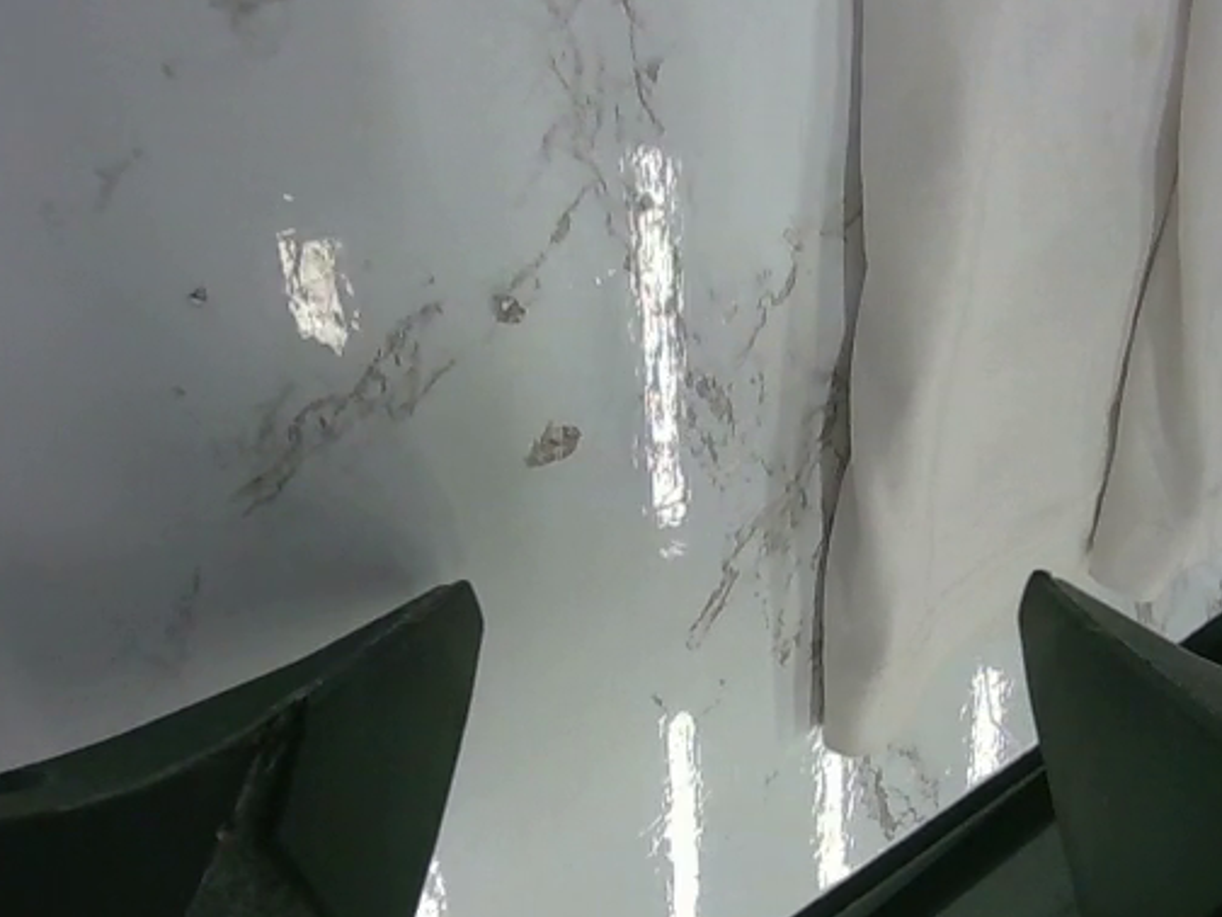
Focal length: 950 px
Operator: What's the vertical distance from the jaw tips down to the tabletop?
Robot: 1.5 in
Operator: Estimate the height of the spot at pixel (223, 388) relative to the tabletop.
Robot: 0.0 in
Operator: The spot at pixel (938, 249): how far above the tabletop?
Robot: 0.6 in
